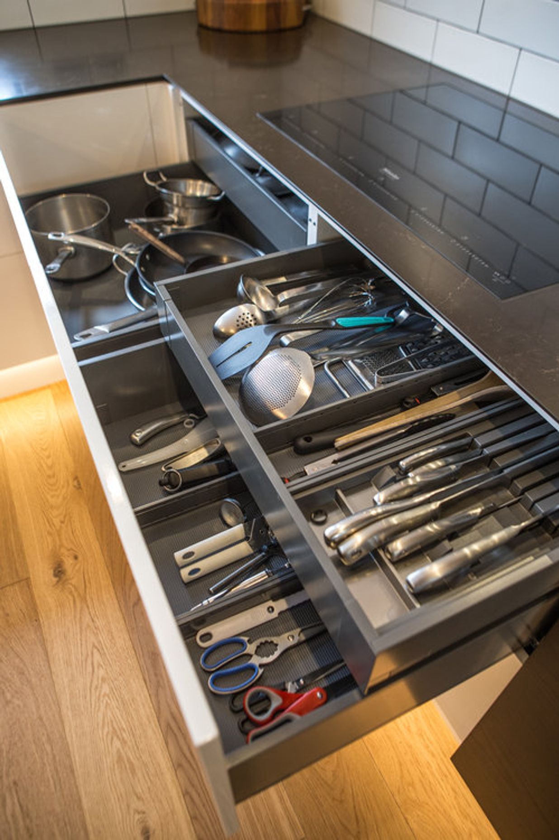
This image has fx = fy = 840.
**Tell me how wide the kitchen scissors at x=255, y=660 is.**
~6.4 cm

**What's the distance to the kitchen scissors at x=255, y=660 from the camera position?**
~119.8 cm

